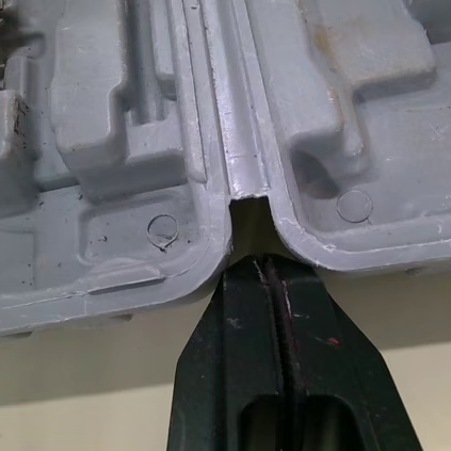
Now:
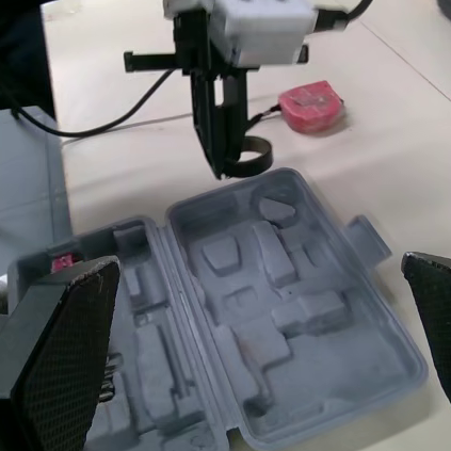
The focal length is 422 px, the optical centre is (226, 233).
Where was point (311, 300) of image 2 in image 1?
out of view
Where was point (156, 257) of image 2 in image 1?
out of view
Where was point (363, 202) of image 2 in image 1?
out of view
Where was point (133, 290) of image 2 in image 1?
out of view
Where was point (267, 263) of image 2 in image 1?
out of view
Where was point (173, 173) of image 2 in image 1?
out of view
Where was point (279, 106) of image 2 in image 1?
out of view
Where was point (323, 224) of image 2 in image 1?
out of view
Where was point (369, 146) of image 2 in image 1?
out of view
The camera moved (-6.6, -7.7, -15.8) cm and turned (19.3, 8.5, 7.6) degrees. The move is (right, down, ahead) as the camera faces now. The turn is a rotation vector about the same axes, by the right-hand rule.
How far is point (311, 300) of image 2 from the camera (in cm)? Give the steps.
In image 1: out of view, so can't triangulate
Depth by eye ≈ 28.8 cm
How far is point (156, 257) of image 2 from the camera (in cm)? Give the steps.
In image 1: out of view, so can't triangulate
Depth by eye ≈ 31.8 cm
